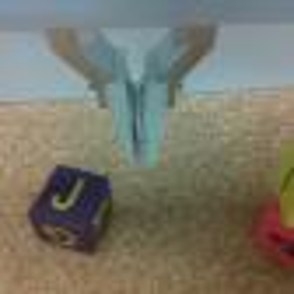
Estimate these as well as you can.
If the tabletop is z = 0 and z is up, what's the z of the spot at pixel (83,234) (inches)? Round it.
~1 inch
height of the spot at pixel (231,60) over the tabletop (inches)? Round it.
~1 inch
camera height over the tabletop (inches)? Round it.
~8 inches
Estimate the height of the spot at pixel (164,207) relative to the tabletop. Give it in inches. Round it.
~0 inches
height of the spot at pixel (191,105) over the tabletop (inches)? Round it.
~0 inches
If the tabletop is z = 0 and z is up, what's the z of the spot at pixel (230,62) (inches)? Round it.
~1 inch
